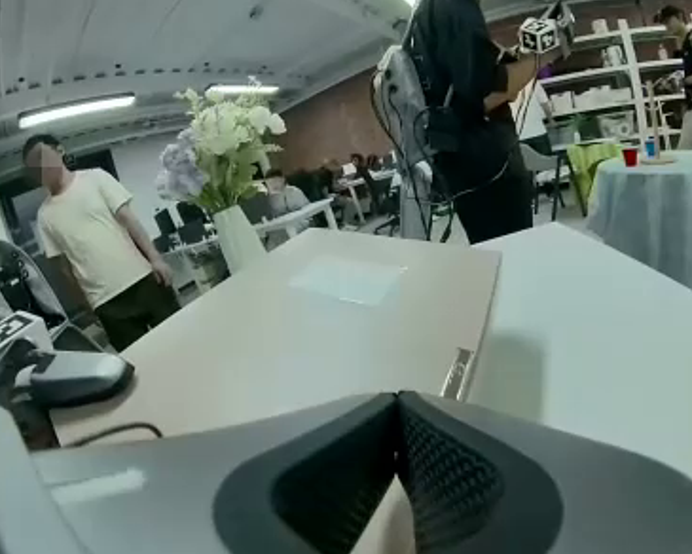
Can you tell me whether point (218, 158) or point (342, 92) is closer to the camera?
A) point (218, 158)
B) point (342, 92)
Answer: A) point (218, 158)
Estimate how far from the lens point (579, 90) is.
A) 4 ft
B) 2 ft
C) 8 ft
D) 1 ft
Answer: C) 8 ft
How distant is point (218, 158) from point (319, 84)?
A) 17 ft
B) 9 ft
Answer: A) 17 ft
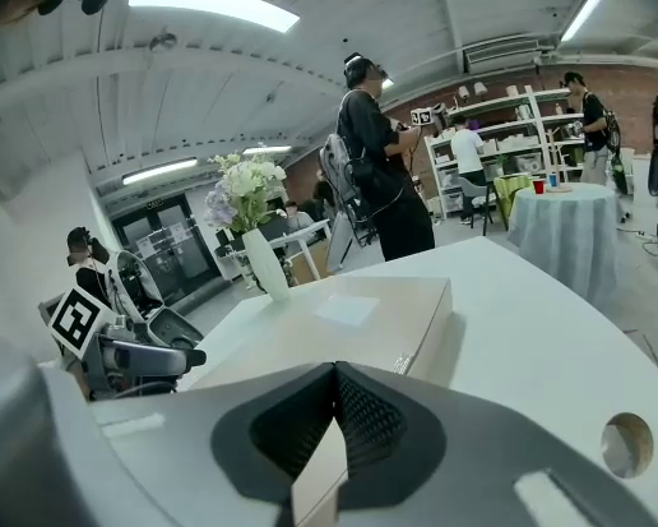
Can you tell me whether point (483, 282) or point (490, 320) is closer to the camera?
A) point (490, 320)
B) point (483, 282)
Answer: A) point (490, 320)
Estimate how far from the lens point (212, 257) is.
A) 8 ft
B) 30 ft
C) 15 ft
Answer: C) 15 ft
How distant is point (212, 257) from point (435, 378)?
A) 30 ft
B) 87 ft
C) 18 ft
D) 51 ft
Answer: C) 18 ft
